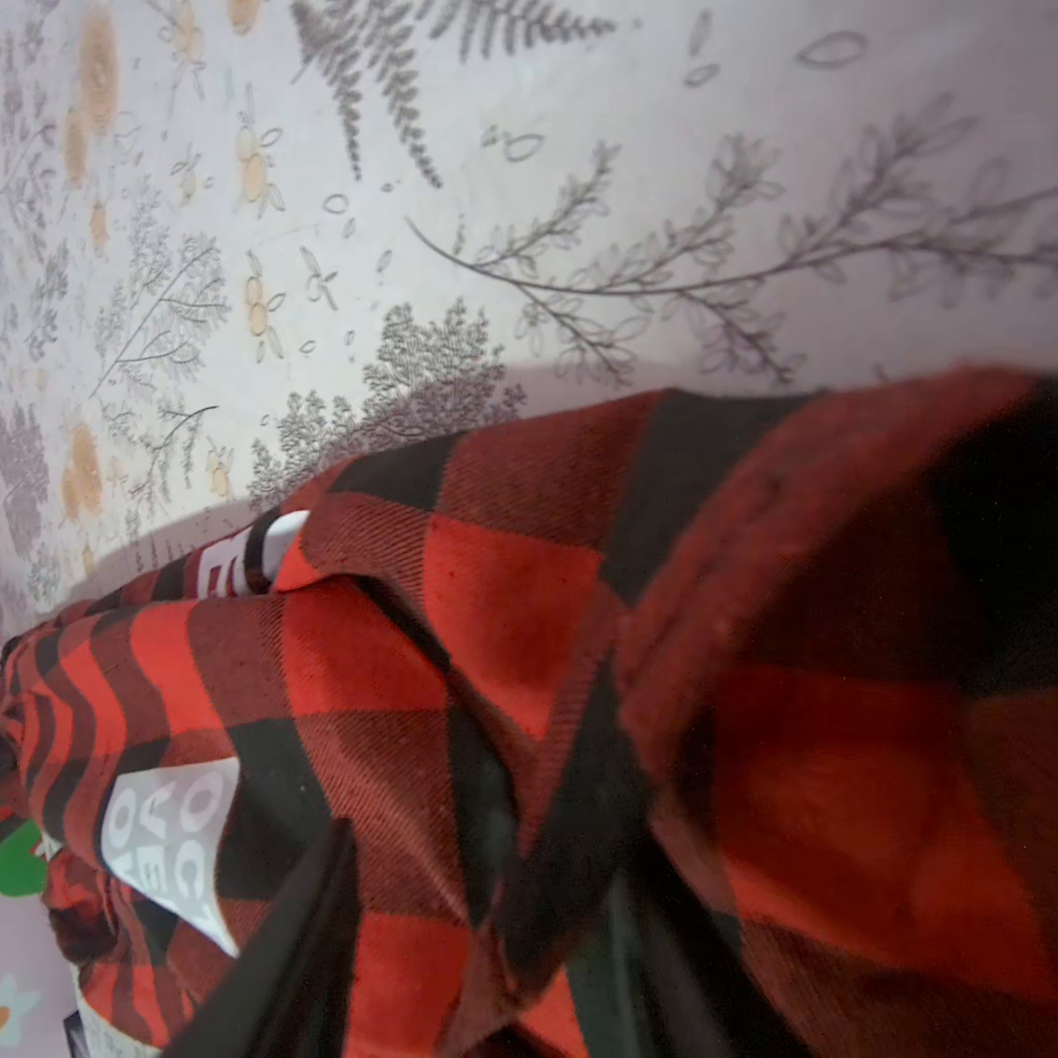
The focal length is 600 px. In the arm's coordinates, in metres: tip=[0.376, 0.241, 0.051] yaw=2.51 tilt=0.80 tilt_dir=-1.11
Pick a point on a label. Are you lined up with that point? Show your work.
Label: at (172, 843)
Going straight down, the gripper lands at: (598, 762)
Offset right in the image ~ -0.112 m
Offset up in the image ~ -0.046 m
Image right, in the arm's axes = (cos(yaw), sin(yaw)) = (cos(2.51), sin(2.51)) = (-0.807, 0.590)
Image up, in the arm's axes = (-sin(yaw), cos(yaw)) = (-0.590, -0.807)
Move = offset right * image right + offset up * image up = -0.112 * (-0.807, 0.590) + (-0.046) * (-0.590, -0.807) = (0.118, -0.029) m
Goal = tip + move = (0.376, 0.241) + (0.118, -0.029) = (0.494, 0.212) m
Length of the move = sqrt(0.118**2 + (-0.029)**2) = 0.122 m
Lined up (within 0.02 m)? 0.122 >= 0.02, so no
